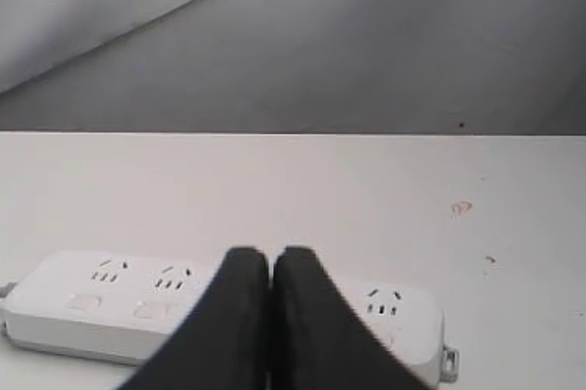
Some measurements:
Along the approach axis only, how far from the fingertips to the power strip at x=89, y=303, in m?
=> 0.276
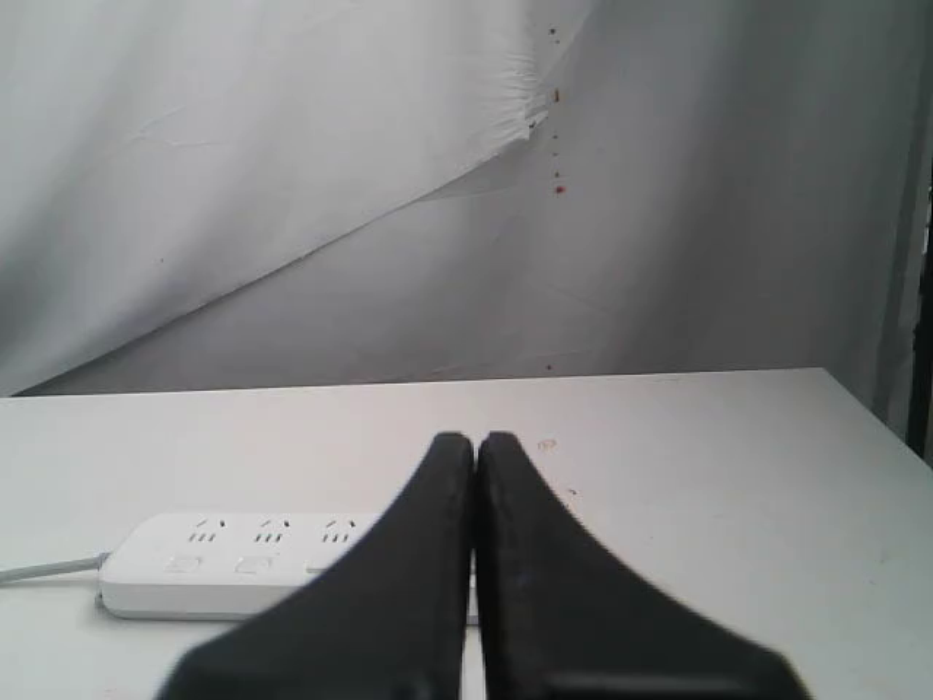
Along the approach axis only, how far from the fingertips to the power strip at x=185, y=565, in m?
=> 0.244
